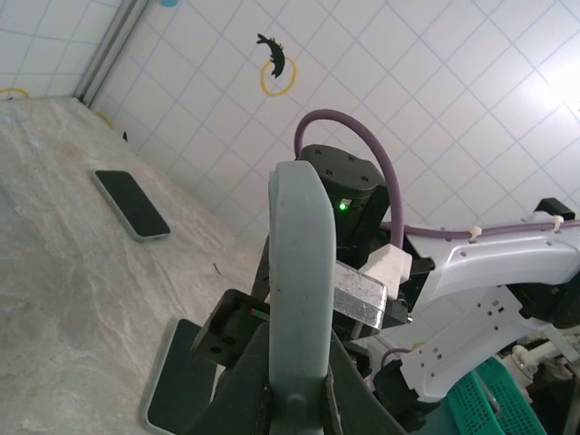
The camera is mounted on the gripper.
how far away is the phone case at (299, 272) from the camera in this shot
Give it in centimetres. 6.4 centimetres
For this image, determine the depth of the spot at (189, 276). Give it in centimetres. 56.9 centimetres
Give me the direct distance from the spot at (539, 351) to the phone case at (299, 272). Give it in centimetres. 160.7 centimetres
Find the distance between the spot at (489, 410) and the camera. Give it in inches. 29.6 inches
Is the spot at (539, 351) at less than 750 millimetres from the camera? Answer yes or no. no
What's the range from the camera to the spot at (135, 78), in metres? 0.740 metres
